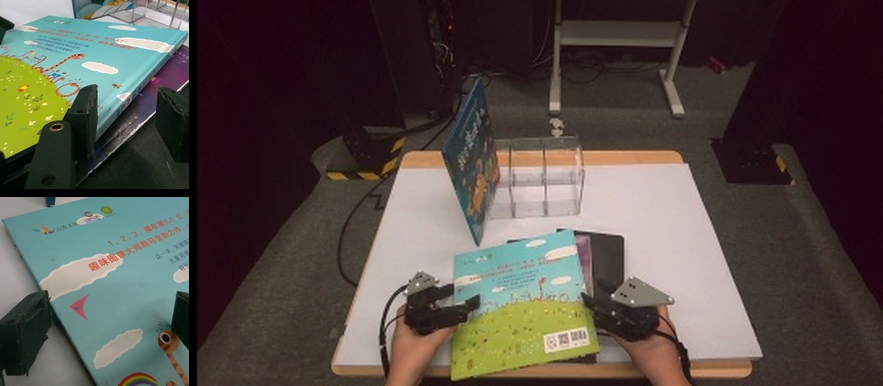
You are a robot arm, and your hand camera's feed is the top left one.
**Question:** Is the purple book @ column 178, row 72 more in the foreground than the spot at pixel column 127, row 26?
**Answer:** Yep.

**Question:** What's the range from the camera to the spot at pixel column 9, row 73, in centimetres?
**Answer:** 18.8 centimetres.

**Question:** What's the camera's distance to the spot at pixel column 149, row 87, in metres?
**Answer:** 0.155 metres.

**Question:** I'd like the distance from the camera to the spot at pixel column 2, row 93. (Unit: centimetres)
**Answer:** 16.1 centimetres.

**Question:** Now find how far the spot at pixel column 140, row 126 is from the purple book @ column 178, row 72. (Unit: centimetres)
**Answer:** 8.0 centimetres.

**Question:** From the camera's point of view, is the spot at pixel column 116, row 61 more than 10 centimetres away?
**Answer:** Yep.

